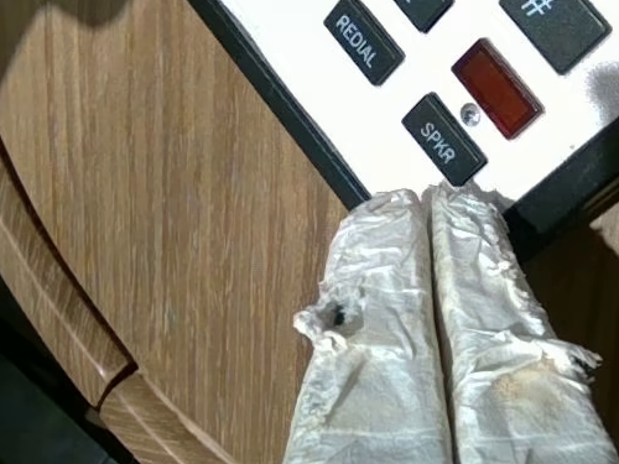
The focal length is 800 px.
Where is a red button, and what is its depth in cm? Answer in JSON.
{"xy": [485, 77], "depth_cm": 13.4}
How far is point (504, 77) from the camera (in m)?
0.13
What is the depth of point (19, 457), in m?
0.41
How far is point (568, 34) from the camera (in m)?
0.12
